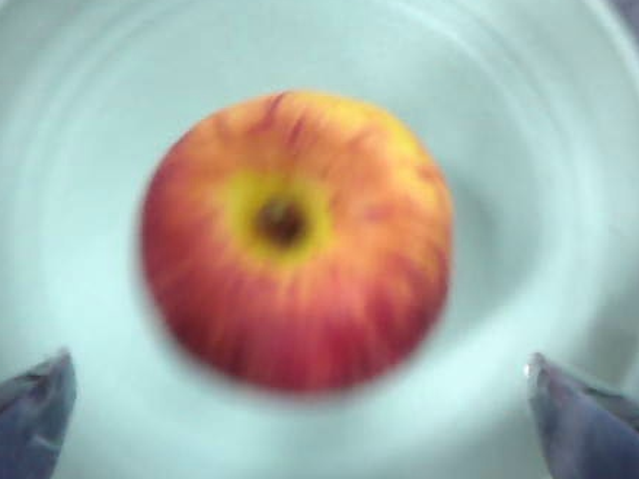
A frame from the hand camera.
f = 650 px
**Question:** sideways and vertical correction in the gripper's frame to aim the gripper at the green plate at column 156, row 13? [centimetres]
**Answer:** Left by 4.6 cm; up by 6.6 cm

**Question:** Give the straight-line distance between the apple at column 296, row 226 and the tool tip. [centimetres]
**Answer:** 3.2 cm

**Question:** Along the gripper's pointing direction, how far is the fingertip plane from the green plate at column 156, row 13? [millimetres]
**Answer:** 103 mm

